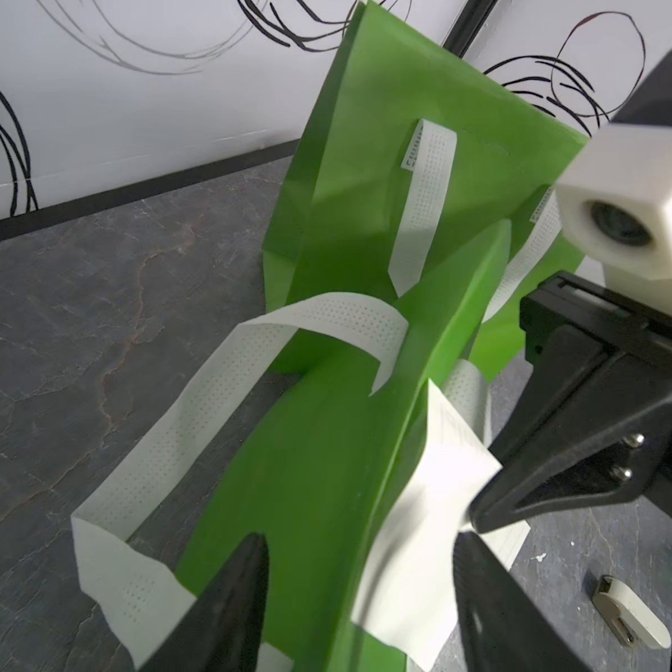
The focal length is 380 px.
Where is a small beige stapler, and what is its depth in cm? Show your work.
Pixel: (623, 610)
Endpoints: (613, 632), (644, 603)
Size in pixels = √((644 - 613)² + (632 - 603)²) = 42 px
Physical size ≈ 4.3 cm
Depth = focal length · physical size / size in pixels = 380 · 4.3 / 42 = 38.9 cm
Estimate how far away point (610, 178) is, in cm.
9.4
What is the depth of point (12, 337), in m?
0.266
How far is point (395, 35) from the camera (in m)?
0.205
